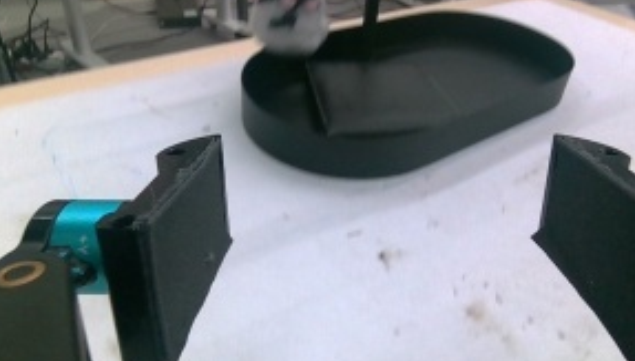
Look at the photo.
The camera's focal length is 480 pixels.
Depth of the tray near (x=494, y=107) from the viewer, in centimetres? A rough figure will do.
32 cm.
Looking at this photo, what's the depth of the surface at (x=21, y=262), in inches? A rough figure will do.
3 in.
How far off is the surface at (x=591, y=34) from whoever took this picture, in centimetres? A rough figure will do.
56 cm.
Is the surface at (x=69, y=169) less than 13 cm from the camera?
No.
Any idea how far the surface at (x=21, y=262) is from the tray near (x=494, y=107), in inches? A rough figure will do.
12 in.
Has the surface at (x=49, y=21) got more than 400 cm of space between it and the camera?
No.
